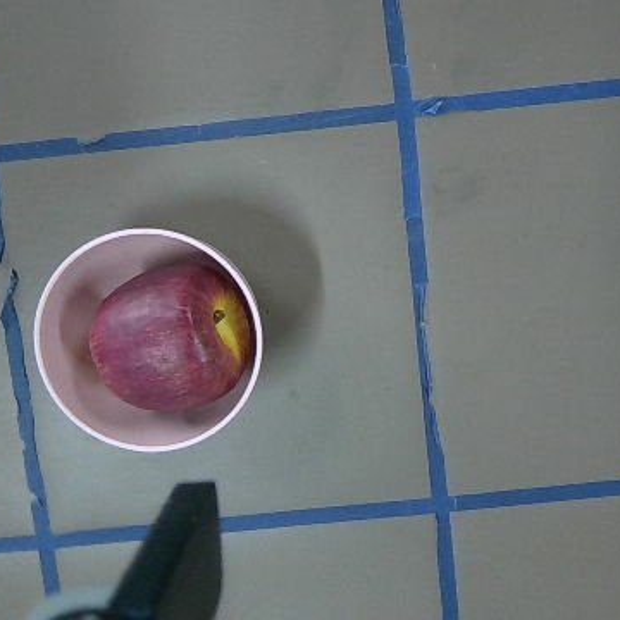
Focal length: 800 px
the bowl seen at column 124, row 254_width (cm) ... 12
